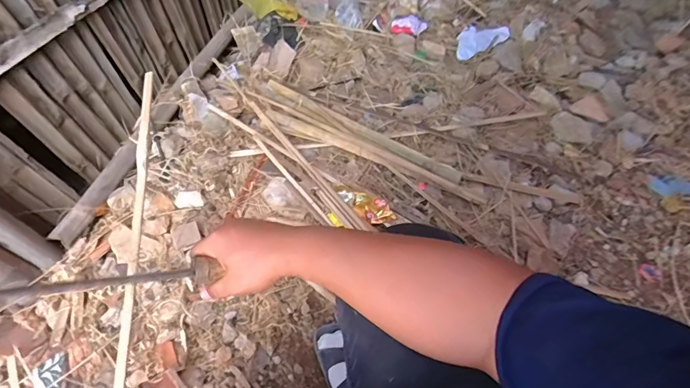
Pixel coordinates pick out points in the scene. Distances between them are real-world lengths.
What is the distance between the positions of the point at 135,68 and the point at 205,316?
0.588 m

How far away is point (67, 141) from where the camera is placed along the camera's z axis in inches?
31.97

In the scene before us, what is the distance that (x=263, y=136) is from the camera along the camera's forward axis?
101.3cm

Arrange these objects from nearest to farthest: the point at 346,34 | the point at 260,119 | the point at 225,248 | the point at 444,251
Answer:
the point at 444,251, the point at 225,248, the point at 260,119, the point at 346,34

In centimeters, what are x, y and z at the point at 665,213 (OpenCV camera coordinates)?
(73.7, 4.4, 95.8)

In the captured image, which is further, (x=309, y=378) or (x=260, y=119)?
(x=260, y=119)

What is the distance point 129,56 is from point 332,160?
1.706 feet

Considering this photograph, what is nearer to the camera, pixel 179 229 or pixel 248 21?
pixel 179 229

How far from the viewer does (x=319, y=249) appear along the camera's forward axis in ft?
1.320

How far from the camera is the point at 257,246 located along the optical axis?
42.1 centimetres

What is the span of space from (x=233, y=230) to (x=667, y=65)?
4.493 feet

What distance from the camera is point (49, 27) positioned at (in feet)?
2.338

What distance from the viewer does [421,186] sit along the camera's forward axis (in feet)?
3.181

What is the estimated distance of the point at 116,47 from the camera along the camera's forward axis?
2.839ft

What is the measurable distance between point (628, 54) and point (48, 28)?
145.5 cm

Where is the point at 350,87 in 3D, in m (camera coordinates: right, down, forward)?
(0.015, -0.296, 1.132)

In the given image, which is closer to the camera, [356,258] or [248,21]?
[356,258]

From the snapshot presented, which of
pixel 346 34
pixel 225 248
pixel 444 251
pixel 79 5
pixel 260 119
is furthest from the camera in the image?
pixel 346 34

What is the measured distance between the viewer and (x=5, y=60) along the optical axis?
0.658 metres

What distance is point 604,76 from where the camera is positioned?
45.75 inches

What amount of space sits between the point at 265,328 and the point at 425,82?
0.774 m

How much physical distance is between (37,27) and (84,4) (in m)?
0.103

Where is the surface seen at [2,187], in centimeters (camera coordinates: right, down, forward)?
(-62.0, -1.2, 71.2)
